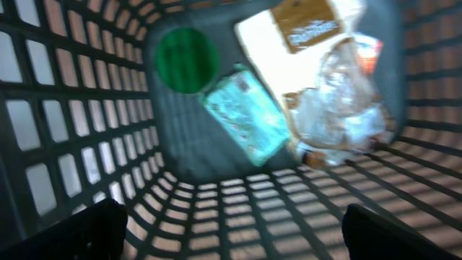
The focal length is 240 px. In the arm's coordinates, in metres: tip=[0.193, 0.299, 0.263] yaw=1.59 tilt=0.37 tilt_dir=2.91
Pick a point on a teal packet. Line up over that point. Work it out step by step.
Teal packet: at (240, 104)
Where the gripper would land: (215, 137)
Offset right in the image ≈ 0.033 m
Offset up in the image ≈ 0.047 m
Image right, in the arm's axes = (cos(yaw), sin(yaw)) = (cos(1.59), sin(1.59)) = (-0.019, 1.000)
Image up, in the arm's axes = (-sin(yaw), cos(yaw)) = (-1.000, -0.019)
Move = offset right * image right + offset up * image up = 0.033 * (-0.019, 1.000) + 0.047 * (-1.000, -0.019) = (-0.048, 0.032) m
Target = tip + move = (0.193, 0.299) + (-0.048, 0.032) = (0.145, 0.331) m
Distance to move = sqrt((-0.048)^2 + 0.032^2) = 0.058 m
Lined up to begin with (within 0.02 m)? 0.058 >= 0.02, so no
